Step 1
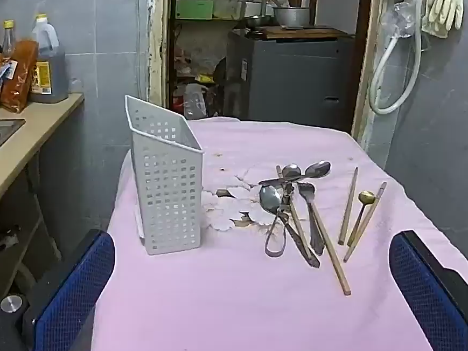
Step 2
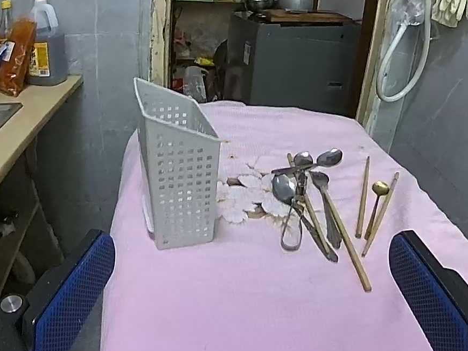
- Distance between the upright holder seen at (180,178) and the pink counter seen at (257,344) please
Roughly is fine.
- ~18 centimetres
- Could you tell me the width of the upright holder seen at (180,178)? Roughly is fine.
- I'd say 8 centimetres.
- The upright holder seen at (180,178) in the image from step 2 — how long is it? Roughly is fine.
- Somewhere around 19 centimetres.
